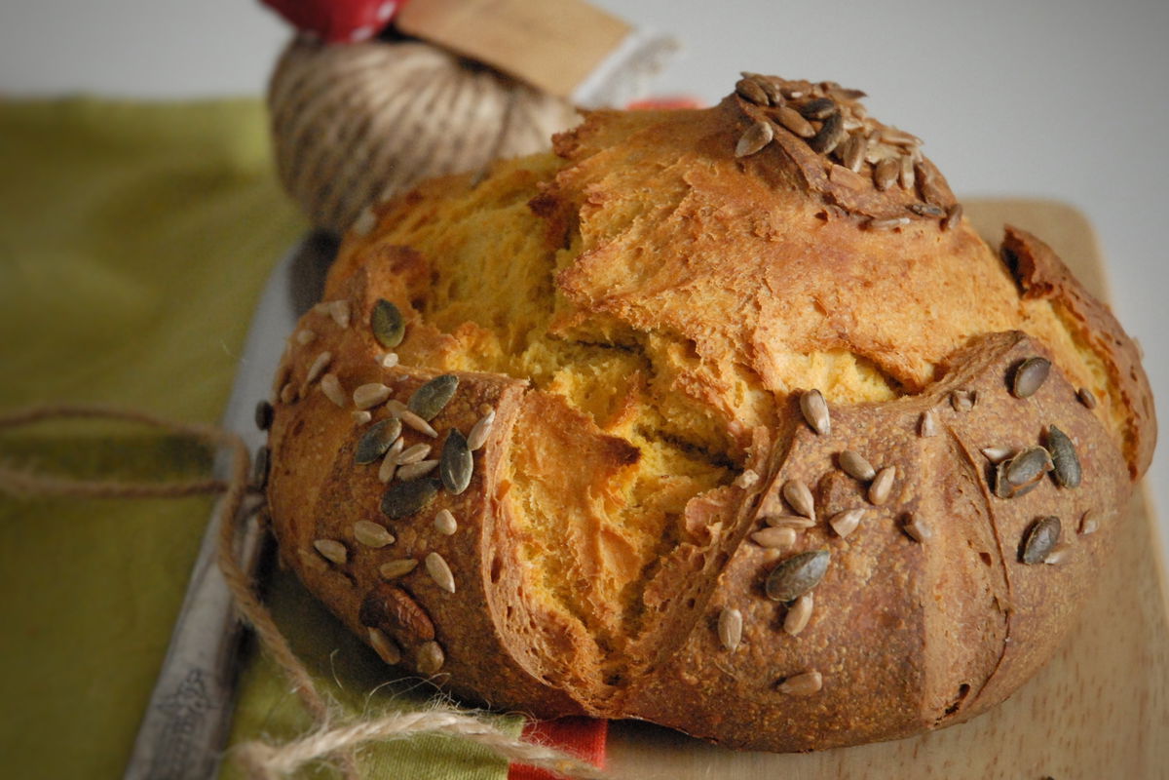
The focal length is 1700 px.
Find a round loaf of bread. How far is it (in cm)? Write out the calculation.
Position in the image: (709, 433)
Opposite edges: (275, 411), (1151, 447)
Span in the image = √((1151 − 275)² + (447 − 411)²) = 877 px
Real span ≈ 18.4 cm
Distance from the camera = focal length × real span / span in the image = 1700 × 18.4 / 877 = 35.7 cm
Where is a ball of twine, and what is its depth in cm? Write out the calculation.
Position in the image: (394, 121)
Opposite edges: (273, 133), (572, 106)
Span in the image = √((572 − 273)² + (133 − 106)²) = 300 px
Real span ≈ 9.0 cm
Distance from the camera = focal length × real span / span in the image = 1700 × 9.0 / 300 = 51.0 cm
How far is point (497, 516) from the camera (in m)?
0.350
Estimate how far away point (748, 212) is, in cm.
36.3
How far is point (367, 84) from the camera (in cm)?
50.8
